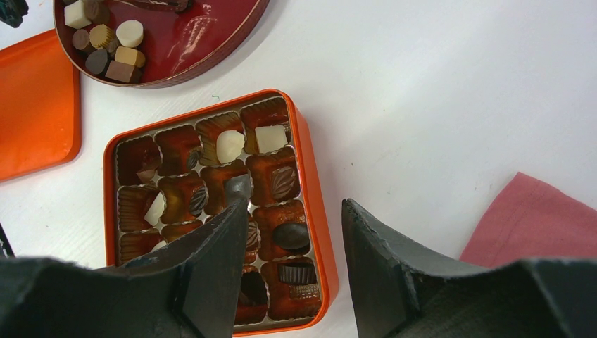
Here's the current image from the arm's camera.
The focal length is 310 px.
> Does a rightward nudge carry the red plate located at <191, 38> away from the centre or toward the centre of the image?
toward the centre
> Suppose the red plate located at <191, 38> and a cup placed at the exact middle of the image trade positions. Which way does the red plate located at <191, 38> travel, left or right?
right
